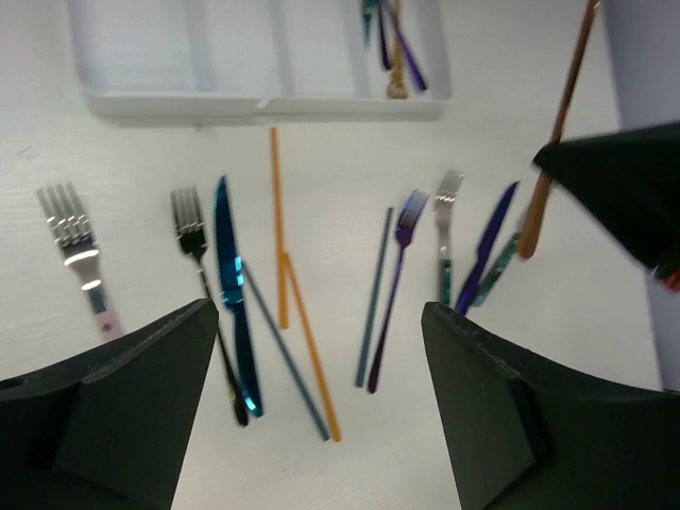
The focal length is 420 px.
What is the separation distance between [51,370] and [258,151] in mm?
325

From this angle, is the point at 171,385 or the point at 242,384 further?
the point at 242,384

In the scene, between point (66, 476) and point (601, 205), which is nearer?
point (66, 476)

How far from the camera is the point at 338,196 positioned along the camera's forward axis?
41.5 cm

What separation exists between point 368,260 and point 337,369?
0.368ft

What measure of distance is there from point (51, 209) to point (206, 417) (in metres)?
0.205

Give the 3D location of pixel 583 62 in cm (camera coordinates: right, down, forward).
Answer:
(35.9, -28.9, 59.4)

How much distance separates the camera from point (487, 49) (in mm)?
512

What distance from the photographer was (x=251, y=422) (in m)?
0.367

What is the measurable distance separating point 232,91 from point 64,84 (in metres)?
0.130

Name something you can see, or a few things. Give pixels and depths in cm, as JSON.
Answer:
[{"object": "blue knife", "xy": [235, 309], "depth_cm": 36.5}]

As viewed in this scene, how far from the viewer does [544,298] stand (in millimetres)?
532

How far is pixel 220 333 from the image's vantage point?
358 mm

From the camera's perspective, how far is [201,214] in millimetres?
357

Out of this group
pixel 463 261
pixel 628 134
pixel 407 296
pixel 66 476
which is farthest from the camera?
pixel 463 261

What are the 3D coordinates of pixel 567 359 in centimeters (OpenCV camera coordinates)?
(30.8, 12.9, 54.5)

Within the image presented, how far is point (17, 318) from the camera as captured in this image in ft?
0.983

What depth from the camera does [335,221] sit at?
1.351 feet
